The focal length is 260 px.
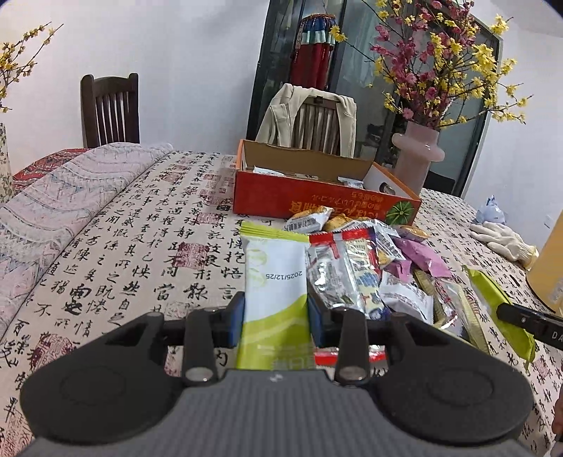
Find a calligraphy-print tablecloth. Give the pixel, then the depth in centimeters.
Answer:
[148,246], 28.1 centimeters

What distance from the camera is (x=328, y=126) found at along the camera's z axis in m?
1.267

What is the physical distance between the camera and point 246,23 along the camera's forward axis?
1362mm

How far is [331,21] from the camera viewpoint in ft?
3.433

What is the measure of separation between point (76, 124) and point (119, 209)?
0.570 meters

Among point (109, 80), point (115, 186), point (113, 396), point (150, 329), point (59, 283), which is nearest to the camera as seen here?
point (113, 396)

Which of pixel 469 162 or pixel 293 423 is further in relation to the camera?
pixel 469 162

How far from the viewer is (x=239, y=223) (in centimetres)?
36.3

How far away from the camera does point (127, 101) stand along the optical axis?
870 mm

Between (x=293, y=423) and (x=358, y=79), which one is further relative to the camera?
(x=358, y=79)

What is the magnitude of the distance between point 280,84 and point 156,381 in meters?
1.930

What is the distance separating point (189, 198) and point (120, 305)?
234 mm

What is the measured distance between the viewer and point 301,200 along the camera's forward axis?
37.9cm

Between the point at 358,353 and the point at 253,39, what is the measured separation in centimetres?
193.4

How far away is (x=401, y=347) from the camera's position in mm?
69

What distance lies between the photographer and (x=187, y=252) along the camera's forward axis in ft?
0.945

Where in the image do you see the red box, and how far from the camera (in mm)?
[317,197], 378 mm

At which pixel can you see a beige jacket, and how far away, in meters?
(278,120), 1.153 meters

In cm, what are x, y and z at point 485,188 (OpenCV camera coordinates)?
(215.6, -46.0, 207.6)

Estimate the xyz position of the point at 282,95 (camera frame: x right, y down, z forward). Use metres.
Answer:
(0.022, -0.653, 1.127)
